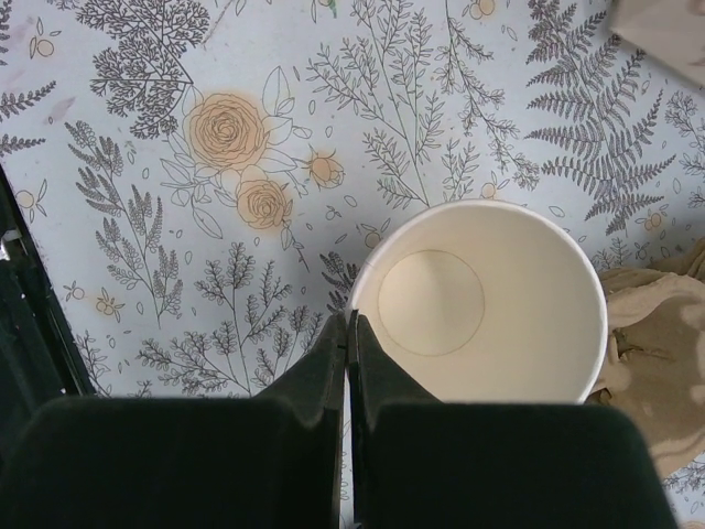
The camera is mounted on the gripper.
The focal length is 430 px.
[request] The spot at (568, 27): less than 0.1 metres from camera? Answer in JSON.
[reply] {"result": false}
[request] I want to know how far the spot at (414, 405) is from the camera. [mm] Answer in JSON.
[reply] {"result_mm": 35}
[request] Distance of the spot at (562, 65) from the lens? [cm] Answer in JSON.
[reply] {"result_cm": 26.0}
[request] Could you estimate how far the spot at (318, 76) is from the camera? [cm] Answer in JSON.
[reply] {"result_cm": 23.3}
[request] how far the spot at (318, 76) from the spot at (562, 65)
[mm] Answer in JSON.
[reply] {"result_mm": 149}
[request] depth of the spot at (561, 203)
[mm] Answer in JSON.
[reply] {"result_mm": 271}
